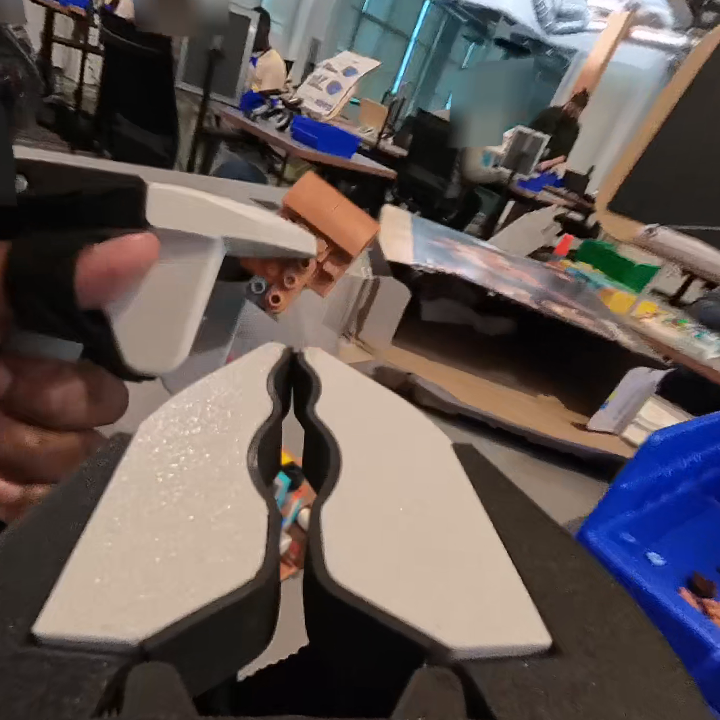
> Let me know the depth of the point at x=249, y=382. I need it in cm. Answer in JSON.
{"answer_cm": 10.8}
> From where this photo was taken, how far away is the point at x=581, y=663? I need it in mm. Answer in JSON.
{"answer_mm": 65}
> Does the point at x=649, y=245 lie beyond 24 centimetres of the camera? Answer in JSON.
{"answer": true}
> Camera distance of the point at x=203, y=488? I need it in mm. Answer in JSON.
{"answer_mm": 81}
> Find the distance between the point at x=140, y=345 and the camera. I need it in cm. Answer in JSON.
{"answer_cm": 16.3}
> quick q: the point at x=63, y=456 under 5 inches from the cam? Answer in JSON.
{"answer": false}
